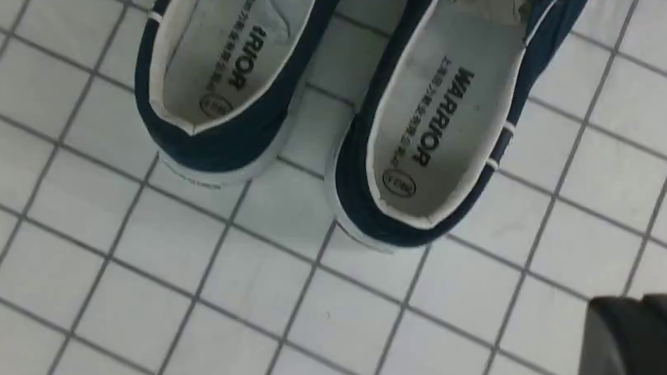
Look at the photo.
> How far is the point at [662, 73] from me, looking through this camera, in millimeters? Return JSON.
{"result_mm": 381}
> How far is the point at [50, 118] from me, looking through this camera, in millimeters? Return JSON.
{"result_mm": 388}
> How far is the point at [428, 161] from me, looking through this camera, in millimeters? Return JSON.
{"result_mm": 341}
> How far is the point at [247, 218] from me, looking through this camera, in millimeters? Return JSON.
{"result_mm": 380}
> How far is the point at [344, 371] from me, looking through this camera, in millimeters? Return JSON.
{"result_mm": 370}
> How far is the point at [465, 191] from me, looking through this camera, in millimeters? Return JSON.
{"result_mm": 308}
